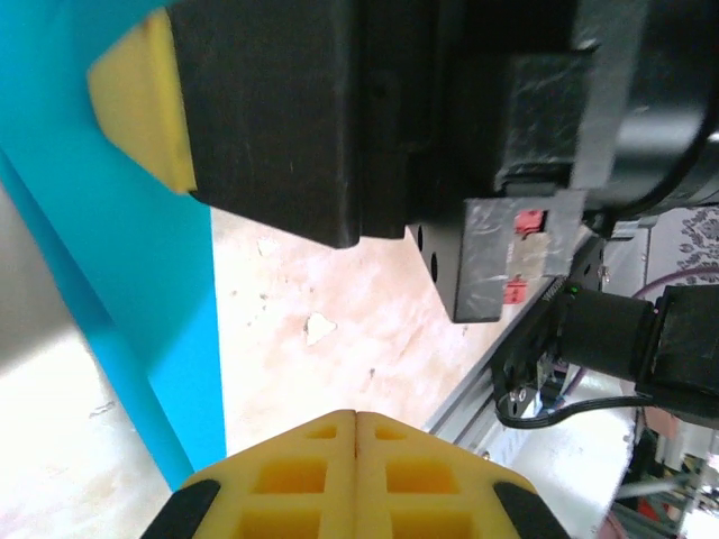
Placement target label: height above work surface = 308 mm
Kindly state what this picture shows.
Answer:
The picture shows robotic equipment with yellow gripper parts above a worn, pale surface and a bright blue sheet.
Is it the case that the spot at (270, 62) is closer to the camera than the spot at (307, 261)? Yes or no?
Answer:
yes
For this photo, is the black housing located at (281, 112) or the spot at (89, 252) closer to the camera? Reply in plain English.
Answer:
The black housing located at (281, 112) is closer to the camera.
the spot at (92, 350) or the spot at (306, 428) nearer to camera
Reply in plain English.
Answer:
It looks like the spot at (306, 428) is nearer.
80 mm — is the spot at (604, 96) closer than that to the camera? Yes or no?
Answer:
yes
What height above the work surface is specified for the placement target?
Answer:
The specified height above the work surface is 308 mm.
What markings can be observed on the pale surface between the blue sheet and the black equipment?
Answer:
The pale surface bears scattered dark specks and a chipped, whitish patch.
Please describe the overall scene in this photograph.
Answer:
A yellow two-part gripper is visible at the bottom edge, while a large black mechanical assembly with a yellow tip extends across the top. Beneath them lies a pale, worn surface partly covered by a bright blue sheet. Cables and further equipment appear on the right side.
